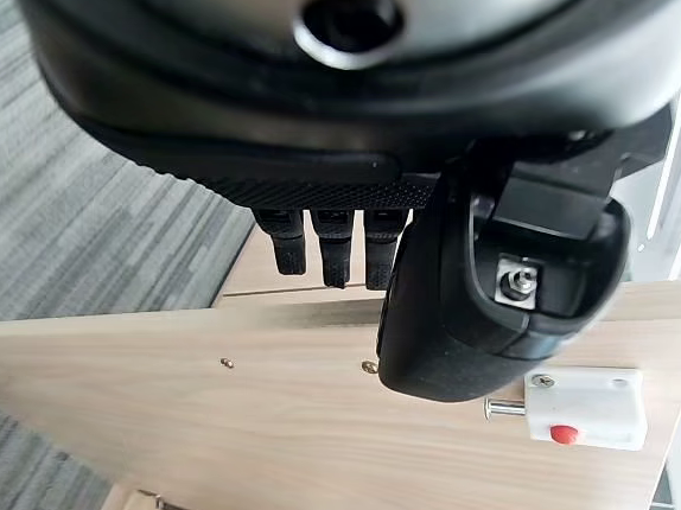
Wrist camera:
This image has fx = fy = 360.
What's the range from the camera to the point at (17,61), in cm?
74.9 centimetres
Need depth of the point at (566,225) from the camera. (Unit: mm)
55 millimetres
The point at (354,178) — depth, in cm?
6.8 centimetres
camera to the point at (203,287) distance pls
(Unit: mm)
1001 millimetres
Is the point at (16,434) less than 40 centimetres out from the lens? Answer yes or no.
no
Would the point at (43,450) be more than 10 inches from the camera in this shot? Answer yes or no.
yes
